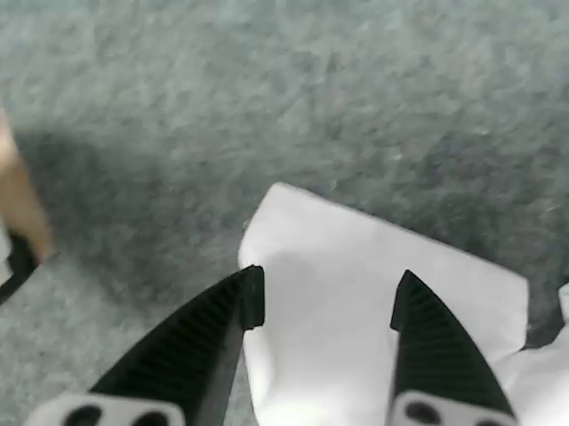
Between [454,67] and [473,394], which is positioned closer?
[473,394]

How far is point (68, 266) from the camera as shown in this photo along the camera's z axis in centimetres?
14.3

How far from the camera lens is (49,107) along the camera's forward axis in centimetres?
12.5

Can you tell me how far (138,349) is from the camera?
0.289 feet

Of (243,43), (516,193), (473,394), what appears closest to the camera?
(473,394)

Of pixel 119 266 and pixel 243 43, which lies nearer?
pixel 243 43

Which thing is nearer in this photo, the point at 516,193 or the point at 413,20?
the point at 413,20

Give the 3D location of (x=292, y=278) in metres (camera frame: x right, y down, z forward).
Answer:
(0.000, 0.023, 0.139)

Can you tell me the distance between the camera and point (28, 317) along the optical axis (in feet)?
0.491

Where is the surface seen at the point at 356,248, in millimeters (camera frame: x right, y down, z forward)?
(22, 12, 138)

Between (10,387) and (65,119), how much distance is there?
4.47 inches

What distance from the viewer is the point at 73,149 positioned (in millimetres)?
129

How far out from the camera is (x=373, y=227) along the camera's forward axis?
13.9 centimetres

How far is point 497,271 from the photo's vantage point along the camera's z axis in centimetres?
14.3

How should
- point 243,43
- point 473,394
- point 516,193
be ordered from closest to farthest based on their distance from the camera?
point 473,394 < point 243,43 < point 516,193

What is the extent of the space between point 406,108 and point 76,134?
0.348ft

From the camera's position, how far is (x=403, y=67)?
12.6 centimetres

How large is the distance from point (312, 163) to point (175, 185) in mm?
47

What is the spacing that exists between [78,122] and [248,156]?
0.177 feet

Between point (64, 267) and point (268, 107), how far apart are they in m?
0.092

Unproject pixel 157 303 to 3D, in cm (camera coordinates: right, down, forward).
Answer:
(-5.1, 3.4, 15.0)

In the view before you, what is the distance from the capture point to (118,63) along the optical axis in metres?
0.121

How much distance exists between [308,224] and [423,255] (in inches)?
1.64
